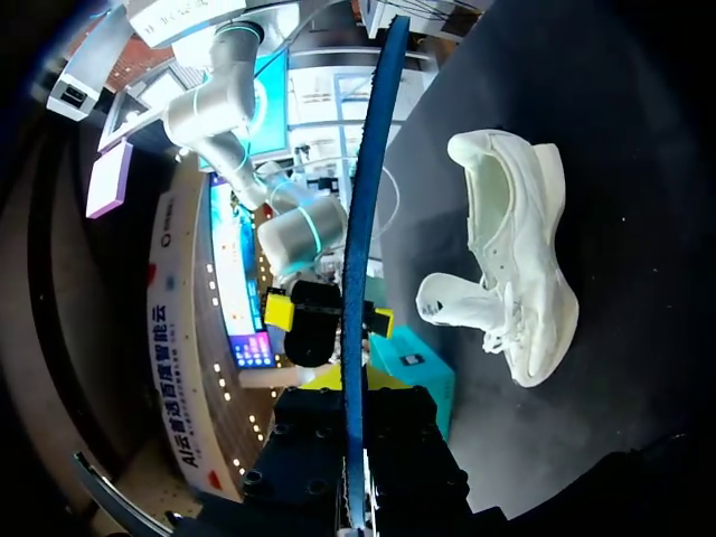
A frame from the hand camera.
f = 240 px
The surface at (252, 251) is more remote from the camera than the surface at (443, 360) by 578.7 cm.
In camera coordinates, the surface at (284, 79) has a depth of 116.6 cm.
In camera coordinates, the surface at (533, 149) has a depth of 16.5 cm.
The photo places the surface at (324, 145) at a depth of 365.8 cm.
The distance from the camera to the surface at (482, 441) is 33.5 cm.
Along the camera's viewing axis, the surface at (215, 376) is 549.5 cm out.
